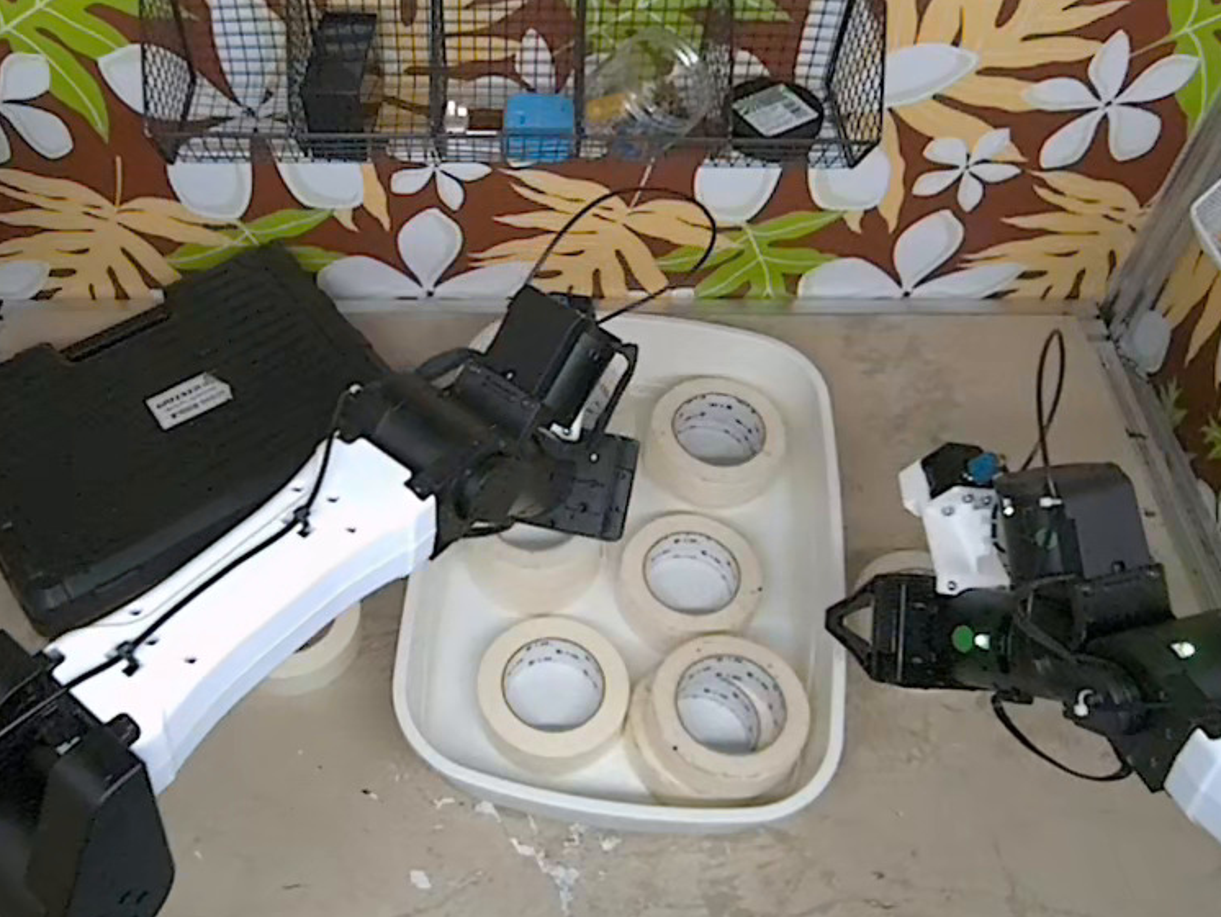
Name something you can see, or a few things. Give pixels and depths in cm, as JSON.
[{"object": "black wire basket", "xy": [750, 31], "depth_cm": 100.4}, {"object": "black plastic tool case", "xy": [216, 388], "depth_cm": 106.8}]
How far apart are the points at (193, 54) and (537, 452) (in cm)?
54.6
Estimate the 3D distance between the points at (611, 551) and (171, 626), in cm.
57.1
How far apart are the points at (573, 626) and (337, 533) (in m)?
0.46
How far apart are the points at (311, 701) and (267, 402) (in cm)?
27.2
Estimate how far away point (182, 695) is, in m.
0.48
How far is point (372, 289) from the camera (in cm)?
126.6
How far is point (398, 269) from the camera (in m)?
1.25
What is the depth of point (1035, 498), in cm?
62.1
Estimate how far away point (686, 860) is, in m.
0.88
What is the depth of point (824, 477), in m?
0.99
